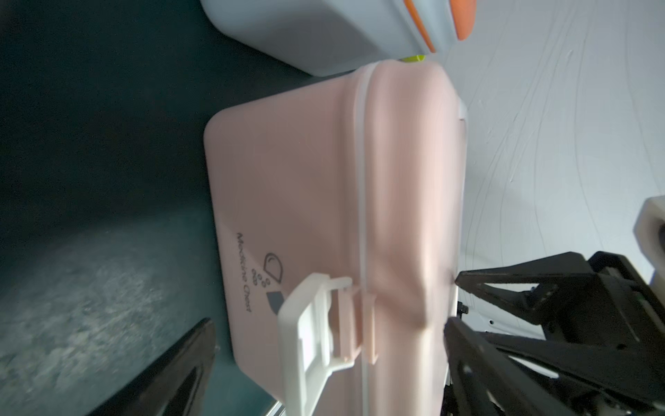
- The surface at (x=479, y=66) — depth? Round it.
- Approximately 55 cm
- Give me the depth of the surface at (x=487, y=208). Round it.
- Approximately 60 cm
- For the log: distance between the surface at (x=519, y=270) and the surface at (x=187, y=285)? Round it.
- Approximately 24 cm
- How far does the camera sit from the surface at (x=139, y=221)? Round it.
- Approximately 14 cm
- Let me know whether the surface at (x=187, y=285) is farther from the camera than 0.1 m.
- Yes
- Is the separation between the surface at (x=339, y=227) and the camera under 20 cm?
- Yes
